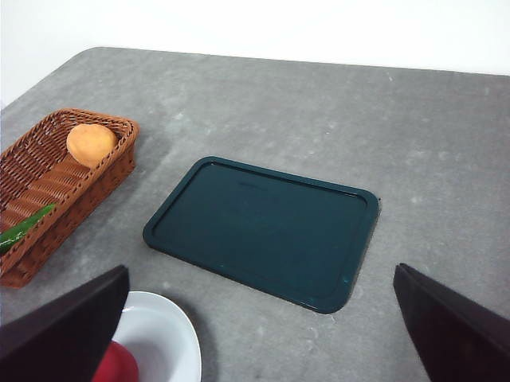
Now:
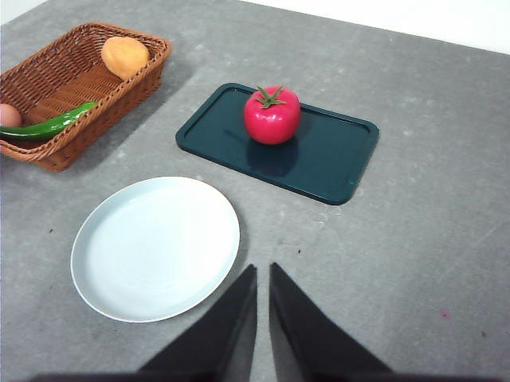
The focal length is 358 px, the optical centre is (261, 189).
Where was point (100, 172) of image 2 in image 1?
[59, 286]
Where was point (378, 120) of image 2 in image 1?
[378, 186]
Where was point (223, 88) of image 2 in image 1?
[200, 164]
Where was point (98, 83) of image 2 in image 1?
[69, 174]
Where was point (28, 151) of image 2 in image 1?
out of view
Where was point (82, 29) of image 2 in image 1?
[52, 117]
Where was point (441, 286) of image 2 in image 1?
out of view
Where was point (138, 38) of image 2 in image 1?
[106, 122]
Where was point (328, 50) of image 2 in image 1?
[318, 101]
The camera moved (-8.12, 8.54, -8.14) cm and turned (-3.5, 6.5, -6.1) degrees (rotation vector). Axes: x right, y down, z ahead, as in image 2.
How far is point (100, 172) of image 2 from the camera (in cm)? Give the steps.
In image 1: (59, 286)
Lens distortion: small
Without the rotation = (59, 286) rotated by (3.5, -6.5, 6.1) degrees = (-4, 244)
Parallax in x = -4 - 100 = -104 px
Pixels from centre = -4 - 261 = -265 px
Depth = (focal length * move right - pixels from centre * move ahead) / parallax = (358 * (-8.12) - (-265) * (-8.14)) / (-104) = (-2906.96 - 2157.1) / (-104) = -5064.06 / (-104) = 48.7 cm
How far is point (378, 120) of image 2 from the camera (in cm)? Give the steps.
In image 1: (378, 186)
Lens distortion: small
Without the rotation = (378, 186) rotated by (3.5, -6.5, 6.1) degrees = (335, 175)
Parallax in y = 175 - 120 = 55 px
Pixels from centre = 175 - 189 = -14 px
Depth = (focal length * move down - pixels from centre * move ahead) / parallax = (358 * 8.54 - (-14) * (-8.14)) / 55 = (3057.32 - 113.96) / 55 = 2943.36 / 55 = 53.5 cm
